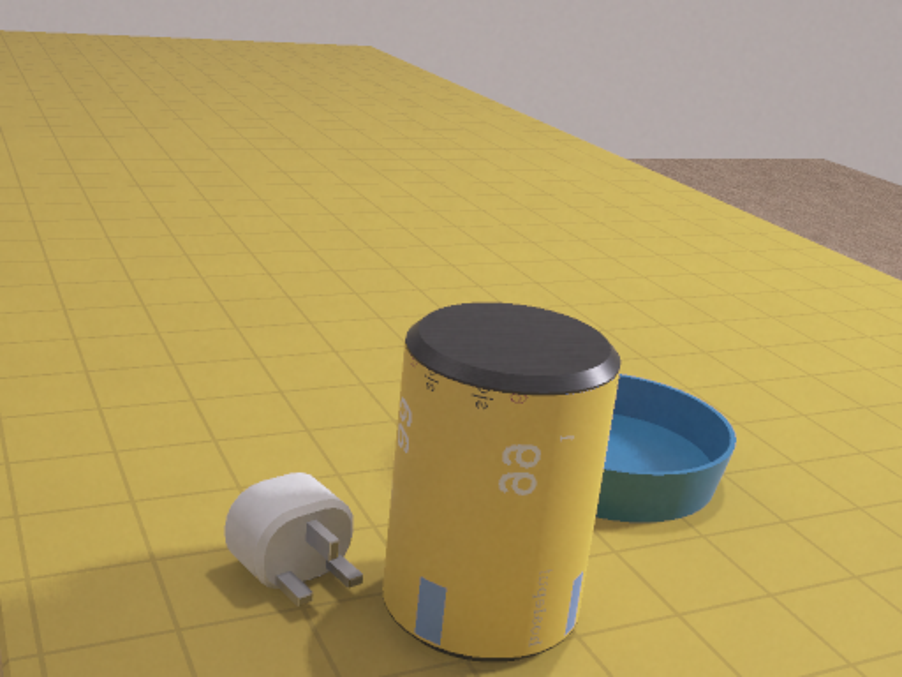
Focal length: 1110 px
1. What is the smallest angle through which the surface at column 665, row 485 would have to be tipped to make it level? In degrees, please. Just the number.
80
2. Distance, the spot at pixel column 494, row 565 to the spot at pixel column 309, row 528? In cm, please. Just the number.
7.7
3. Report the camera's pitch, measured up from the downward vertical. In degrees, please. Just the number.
68
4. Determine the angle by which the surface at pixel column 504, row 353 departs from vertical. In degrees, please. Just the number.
90
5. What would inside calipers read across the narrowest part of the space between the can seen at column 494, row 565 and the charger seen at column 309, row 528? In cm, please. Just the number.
0.8
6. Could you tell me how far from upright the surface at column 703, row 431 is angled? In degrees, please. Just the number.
11
